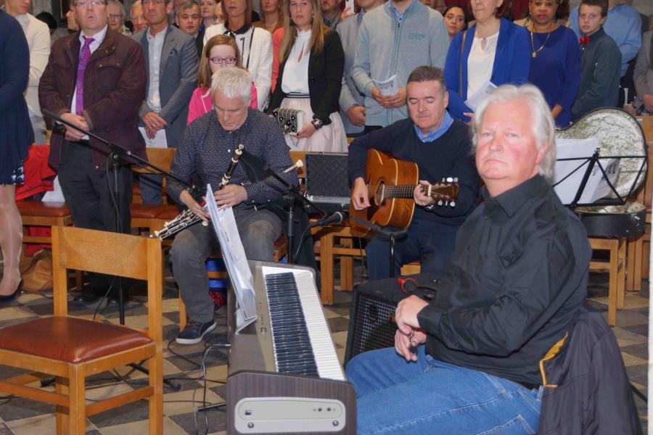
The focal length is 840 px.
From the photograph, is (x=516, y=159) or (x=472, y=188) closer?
(x=516, y=159)

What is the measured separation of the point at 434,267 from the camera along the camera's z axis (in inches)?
155

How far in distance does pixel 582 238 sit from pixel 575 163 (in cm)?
173

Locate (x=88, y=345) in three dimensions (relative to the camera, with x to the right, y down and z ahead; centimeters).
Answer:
(-79, 42, 278)

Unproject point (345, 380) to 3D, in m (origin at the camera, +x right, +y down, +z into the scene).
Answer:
(0.04, 0.36, 1.86)

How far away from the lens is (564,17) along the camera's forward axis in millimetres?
5598

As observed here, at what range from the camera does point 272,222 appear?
430 centimetres

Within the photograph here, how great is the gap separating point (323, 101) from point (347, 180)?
29.4 inches

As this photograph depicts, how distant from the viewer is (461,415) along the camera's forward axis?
206cm

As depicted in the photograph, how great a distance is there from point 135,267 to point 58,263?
350mm

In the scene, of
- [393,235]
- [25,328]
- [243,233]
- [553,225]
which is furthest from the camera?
[243,233]

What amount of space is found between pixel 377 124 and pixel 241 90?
126 centimetres

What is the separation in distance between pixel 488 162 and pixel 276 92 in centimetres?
363

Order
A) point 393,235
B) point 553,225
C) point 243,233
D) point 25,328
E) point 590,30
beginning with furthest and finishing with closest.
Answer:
point 590,30
point 243,233
point 393,235
point 25,328
point 553,225

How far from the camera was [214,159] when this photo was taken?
4.31m

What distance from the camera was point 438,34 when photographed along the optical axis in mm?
5125

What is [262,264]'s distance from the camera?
286 centimetres

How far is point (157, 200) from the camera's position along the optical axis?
18.5 ft

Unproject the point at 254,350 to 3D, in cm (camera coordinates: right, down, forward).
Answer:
(-18, 33, 207)

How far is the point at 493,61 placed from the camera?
4.71 m

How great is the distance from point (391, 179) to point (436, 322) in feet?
6.71

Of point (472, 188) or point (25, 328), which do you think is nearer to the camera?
point (25, 328)

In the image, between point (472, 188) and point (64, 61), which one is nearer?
point (472, 188)
